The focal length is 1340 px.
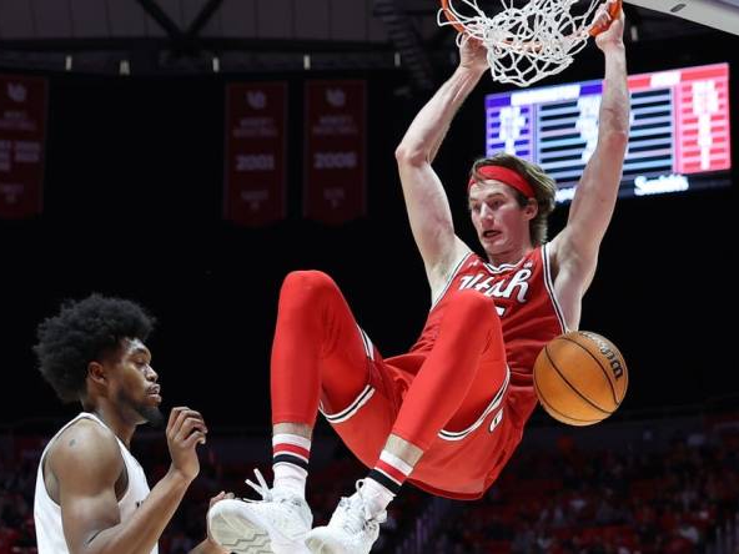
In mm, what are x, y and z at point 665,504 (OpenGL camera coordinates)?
(3560, -2736, -16043)

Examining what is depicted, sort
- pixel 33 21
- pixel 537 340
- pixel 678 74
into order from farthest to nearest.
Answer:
pixel 33 21 → pixel 678 74 → pixel 537 340

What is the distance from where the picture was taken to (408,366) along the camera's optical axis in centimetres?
508

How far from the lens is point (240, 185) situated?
16.4 metres

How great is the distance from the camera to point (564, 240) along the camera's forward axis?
533 cm

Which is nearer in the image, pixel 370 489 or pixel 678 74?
pixel 370 489

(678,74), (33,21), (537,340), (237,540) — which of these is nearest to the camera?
(237,540)

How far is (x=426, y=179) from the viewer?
18.5ft

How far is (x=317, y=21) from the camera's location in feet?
57.8

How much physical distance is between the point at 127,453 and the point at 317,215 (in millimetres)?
11724

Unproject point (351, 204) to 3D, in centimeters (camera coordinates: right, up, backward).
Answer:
(-22, 88, -1626)

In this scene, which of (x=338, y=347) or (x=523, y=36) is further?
(x=523, y=36)

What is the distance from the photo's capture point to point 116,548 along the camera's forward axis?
13.8ft

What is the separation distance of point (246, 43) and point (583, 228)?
43.7 feet

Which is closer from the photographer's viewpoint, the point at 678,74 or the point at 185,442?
the point at 185,442

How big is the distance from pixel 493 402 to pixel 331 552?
1071 millimetres

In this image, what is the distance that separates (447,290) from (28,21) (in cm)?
1377

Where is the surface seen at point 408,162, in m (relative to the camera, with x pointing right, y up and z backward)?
(0.17, 0.48, -5.66)

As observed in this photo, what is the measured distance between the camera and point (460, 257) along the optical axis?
18.3 feet

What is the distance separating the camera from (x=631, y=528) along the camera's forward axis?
15.7 m

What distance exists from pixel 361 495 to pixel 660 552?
37.2ft

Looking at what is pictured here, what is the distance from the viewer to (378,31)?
17720 mm

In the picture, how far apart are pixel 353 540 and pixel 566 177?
10265 mm
